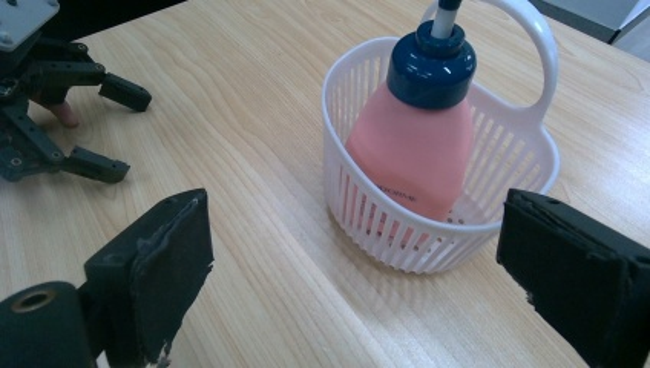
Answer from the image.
How far does point (627, 132) lie from the point of view of this shot (cm)?
Answer: 28.9
What is the true 3D distance from point (187, 17) to point (39, 221) (cm)?
Answer: 29.3
Out of point (518, 341) and point (571, 126), which one is the farther away?
Answer: point (571, 126)
